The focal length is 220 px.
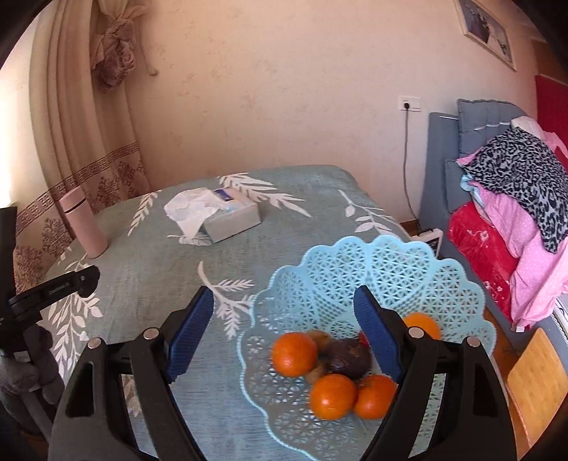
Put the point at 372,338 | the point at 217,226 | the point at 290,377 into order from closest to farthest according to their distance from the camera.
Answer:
the point at 372,338 < the point at 290,377 < the point at 217,226

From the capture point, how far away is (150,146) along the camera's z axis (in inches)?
37.05

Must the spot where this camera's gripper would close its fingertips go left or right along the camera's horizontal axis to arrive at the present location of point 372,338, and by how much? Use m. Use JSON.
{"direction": "right", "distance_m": 0.039}

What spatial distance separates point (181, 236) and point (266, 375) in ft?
1.022

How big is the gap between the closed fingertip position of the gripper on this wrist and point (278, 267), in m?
0.166

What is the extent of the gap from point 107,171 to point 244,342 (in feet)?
2.809

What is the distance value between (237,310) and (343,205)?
275 millimetres

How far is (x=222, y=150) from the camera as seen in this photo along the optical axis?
40.18 inches

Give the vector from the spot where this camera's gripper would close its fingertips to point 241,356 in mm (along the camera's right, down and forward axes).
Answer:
(-32, 59, 18)

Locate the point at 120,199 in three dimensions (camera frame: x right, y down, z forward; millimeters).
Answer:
(-648, -132, 701)

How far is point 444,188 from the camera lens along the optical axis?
107.3 cm

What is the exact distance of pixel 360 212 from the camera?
0.376 metres

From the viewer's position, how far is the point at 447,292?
0.163 metres

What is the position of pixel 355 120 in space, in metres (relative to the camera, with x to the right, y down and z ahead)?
(0.392, -0.599, 1.010)

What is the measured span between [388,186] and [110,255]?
55.51 inches

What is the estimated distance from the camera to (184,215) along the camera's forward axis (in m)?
0.363

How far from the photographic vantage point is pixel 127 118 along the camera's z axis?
0.781m

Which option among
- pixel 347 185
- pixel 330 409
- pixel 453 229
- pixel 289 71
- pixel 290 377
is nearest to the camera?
pixel 330 409

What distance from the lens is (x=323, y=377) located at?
135 mm

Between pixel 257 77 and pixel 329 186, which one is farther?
pixel 257 77

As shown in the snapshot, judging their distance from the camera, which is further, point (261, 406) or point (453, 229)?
point (453, 229)

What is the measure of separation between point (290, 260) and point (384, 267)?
13.0 centimetres

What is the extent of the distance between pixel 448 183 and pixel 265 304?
135.9 cm

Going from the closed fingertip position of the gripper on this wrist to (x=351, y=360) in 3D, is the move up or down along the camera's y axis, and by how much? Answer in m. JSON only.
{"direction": "down", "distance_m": 0.066}

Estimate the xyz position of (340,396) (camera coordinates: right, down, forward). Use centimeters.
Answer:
(4.0, 11.3, 11.5)

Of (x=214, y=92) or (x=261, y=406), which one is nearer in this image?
(x=261, y=406)

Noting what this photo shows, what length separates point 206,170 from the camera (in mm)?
1062
